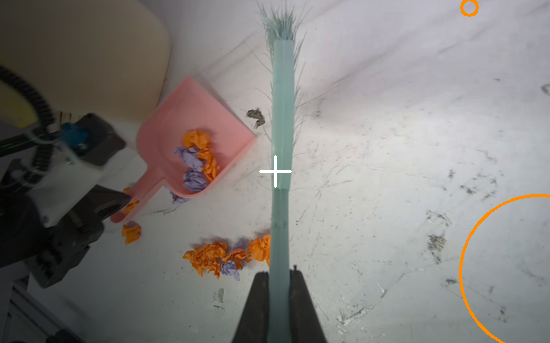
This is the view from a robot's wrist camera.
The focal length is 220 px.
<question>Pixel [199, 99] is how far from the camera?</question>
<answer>About 33.9 centimetres</answer>
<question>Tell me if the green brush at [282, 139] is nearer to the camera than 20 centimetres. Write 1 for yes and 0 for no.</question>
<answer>1</answer>
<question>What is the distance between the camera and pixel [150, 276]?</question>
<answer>About 37.7 centimetres</answer>
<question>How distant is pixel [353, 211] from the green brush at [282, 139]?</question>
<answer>About 19.4 centimetres</answer>
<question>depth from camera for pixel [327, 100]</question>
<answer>About 27.3 centimetres</answer>
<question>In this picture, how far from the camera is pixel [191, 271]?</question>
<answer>About 34.6 centimetres</answer>
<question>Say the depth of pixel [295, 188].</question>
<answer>About 28.7 centimetres</answer>
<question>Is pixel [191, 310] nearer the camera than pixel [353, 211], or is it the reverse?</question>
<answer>Pixel [353, 211]</answer>
